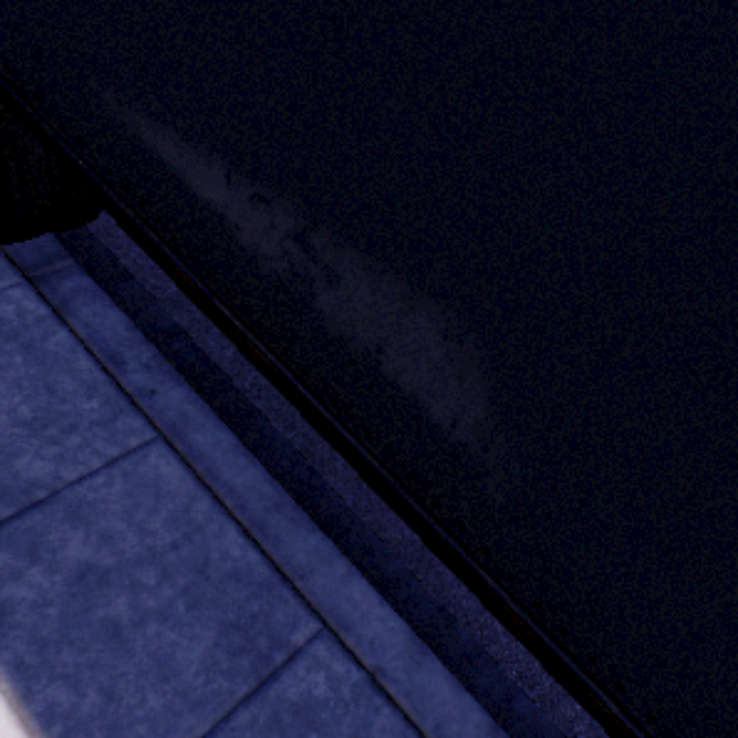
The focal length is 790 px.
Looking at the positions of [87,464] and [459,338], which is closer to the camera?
[459,338]

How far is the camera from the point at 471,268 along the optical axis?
2471 millimetres

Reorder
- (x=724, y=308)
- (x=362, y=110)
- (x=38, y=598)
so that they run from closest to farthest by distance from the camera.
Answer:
1. (x=724, y=308)
2. (x=362, y=110)
3. (x=38, y=598)

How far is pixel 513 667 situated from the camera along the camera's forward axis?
432cm

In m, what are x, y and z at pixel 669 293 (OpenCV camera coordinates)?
(0.78, -0.21, 2.12)

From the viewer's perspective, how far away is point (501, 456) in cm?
270

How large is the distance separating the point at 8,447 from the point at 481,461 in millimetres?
2289

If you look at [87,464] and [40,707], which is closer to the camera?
[40,707]

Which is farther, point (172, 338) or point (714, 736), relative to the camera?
point (172, 338)

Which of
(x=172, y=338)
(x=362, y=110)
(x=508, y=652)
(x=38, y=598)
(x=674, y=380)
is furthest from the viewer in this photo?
(x=172, y=338)

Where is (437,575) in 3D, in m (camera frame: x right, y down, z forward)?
(0.36, 1.12, 4.50)

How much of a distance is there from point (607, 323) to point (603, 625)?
1068 mm

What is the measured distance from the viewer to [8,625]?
3205 mm

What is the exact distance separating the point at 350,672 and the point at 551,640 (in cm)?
114

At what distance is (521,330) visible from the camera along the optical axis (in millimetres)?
2450

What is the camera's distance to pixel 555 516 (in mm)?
2653

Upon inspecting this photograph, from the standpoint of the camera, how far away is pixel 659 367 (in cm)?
222

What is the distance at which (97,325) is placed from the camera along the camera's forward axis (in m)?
4.33

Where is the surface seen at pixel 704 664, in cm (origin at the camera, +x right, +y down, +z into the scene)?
(100, 88, 252)

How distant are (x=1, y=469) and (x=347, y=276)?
198 centimetres

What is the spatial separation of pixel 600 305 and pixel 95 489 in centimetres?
255

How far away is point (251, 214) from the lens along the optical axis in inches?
118

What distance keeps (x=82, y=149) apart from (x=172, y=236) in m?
0.67
